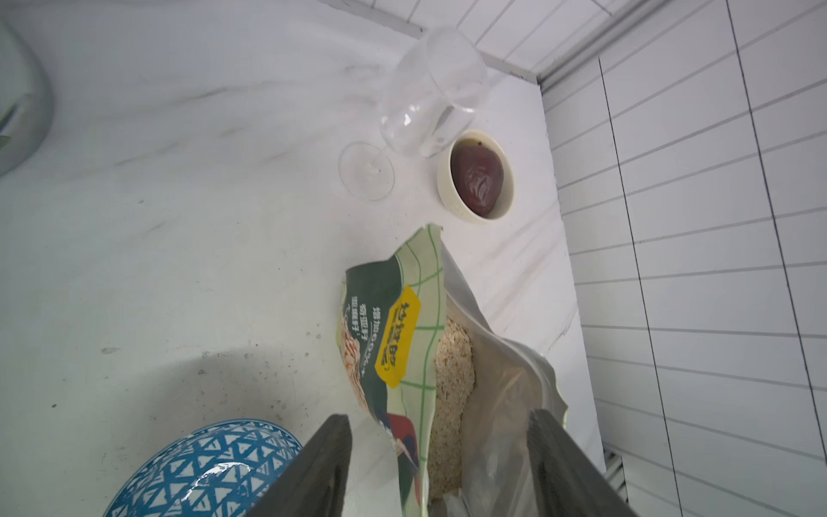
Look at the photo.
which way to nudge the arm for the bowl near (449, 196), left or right Right for the bowl near (449, 196).
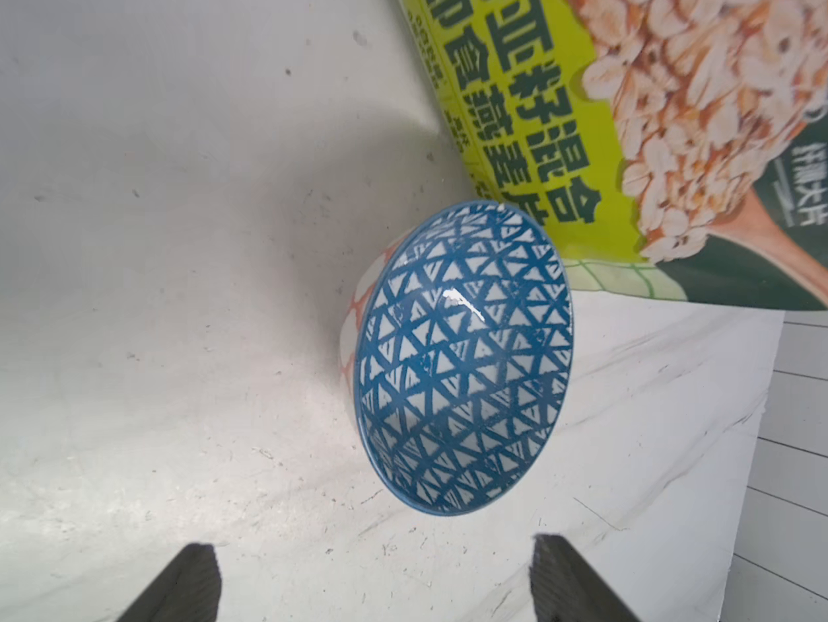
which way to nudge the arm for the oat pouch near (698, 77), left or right Right for the oat pouch near (698, 77).
